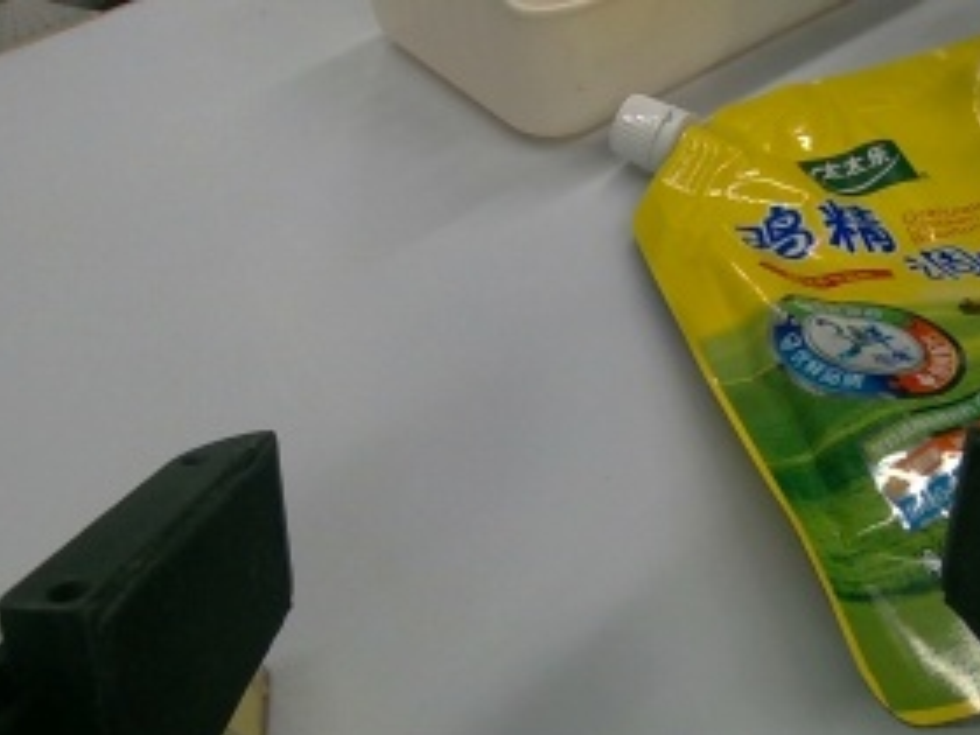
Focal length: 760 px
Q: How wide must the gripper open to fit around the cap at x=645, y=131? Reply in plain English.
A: In reality, the cap at x=645, y=131 is 2 centimetres wide.
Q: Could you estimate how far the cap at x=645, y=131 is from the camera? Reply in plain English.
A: The cap at x=645, y=131 is at a depth of 23 centimetres.
